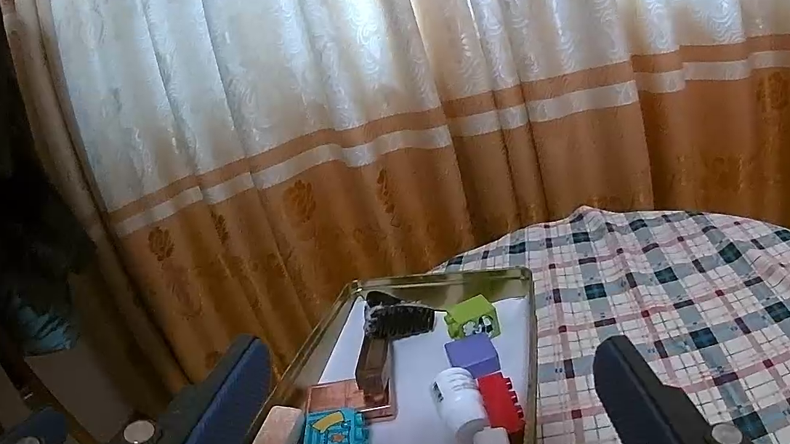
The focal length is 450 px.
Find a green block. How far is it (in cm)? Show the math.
Position in the image: (470, 315)
Opposite edges: (447, 327), (496, 313)
Apparent span = sqrt((496 - 447)^2 + (327 - 313)^2) = 51 px
Real span: about 4.7 cm
Depth = focal length * real span / apparent span = 450 * 4.7 / 51 = 41.5 cm
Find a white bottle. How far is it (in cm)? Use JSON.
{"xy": [458, 398], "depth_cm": 29.7}
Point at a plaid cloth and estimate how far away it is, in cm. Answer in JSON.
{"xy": [716, 340], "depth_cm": 31.3}
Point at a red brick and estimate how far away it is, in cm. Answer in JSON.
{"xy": [504, 402], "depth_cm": 28.5}
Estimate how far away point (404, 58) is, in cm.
69.6
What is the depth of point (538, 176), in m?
0.730
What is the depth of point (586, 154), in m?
0.693
